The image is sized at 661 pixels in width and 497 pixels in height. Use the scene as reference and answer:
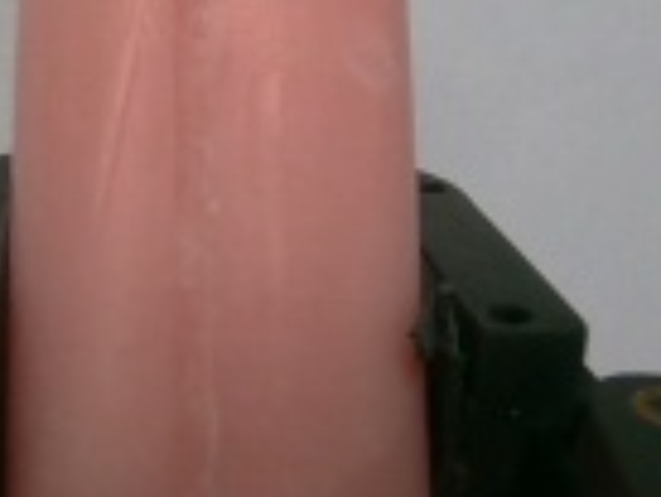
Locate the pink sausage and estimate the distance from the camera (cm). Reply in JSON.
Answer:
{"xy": [209, 345], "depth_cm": 7.8}

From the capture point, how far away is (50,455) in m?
0.078

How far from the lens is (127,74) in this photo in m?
0.082

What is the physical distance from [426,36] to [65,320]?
11.0 centimetres

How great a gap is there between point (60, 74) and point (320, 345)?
30mm

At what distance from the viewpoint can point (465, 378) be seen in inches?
3.30

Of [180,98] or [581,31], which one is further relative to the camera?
[581,31]

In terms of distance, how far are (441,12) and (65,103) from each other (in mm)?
106

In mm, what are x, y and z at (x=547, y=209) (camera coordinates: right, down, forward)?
(33, -6, 174)

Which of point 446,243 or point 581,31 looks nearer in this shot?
point 446,243

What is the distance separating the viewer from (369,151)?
8.7cm

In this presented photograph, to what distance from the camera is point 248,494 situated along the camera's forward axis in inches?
2.99

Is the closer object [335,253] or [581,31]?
[335,253]

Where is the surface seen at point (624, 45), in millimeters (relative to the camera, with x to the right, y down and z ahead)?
(47, -33, 186)

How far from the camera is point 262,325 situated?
0.079 m

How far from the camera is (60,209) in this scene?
81 millimetres

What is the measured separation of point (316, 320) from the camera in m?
0.081

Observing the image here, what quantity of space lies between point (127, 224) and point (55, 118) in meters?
0.012
